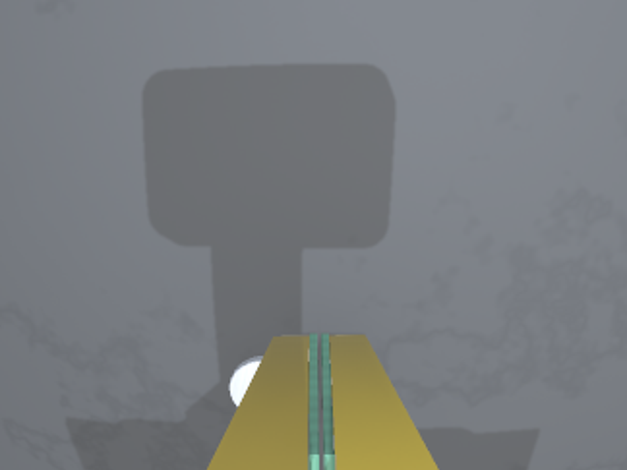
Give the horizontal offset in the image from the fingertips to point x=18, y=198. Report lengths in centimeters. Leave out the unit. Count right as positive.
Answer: -6.6
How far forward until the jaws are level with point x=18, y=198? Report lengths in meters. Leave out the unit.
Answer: 0.006
